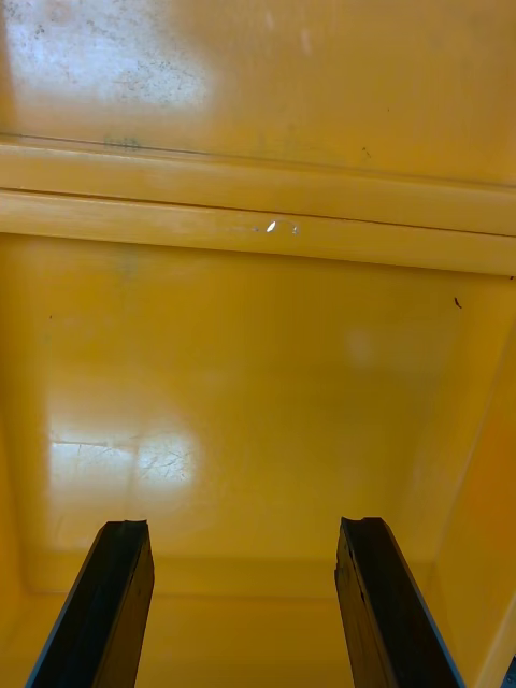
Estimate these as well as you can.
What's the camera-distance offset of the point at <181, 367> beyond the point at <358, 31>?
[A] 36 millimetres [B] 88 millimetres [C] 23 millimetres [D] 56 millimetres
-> [D]
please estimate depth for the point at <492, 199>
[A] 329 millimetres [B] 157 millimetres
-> [B]
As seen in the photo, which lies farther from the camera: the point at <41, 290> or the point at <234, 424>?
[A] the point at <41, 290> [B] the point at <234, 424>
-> [B]
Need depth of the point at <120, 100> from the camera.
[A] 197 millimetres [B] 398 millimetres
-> [A]
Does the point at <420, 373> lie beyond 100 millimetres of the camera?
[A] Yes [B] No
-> [A]
